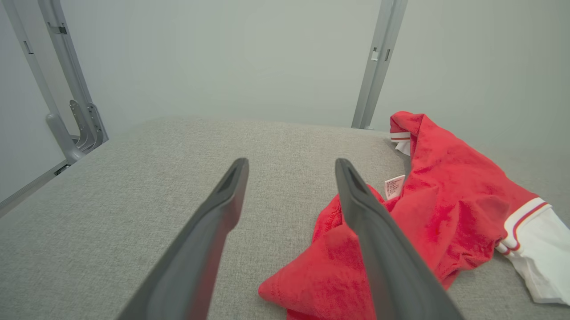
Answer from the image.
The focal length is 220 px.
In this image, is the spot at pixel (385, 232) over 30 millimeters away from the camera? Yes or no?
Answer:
Yes.
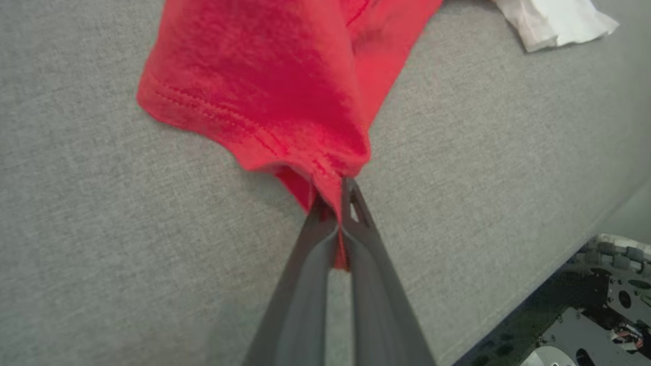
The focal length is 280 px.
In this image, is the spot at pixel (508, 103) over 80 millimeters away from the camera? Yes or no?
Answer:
Yes.
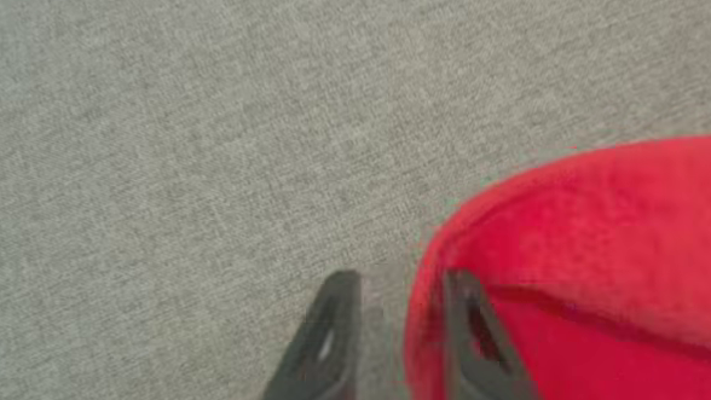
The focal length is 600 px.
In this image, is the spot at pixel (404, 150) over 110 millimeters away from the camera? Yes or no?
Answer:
Yes.
